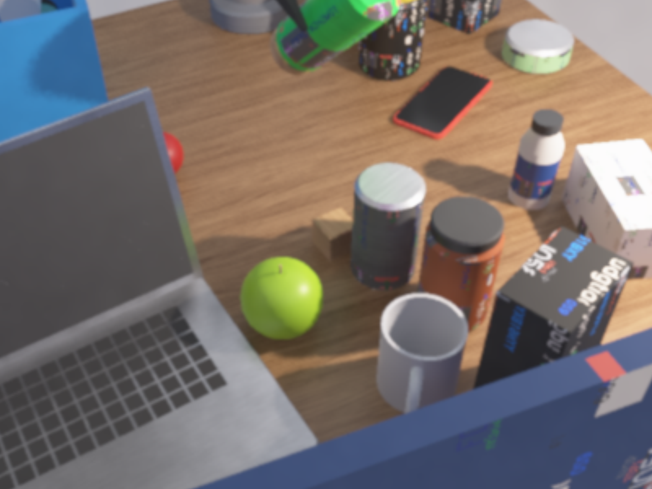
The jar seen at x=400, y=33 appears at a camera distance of 106.1 cm.
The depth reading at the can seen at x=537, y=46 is 111.2 cm.
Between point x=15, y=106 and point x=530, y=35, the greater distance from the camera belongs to point x=530, y=35.
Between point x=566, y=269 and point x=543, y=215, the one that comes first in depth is point x=566, y=269.
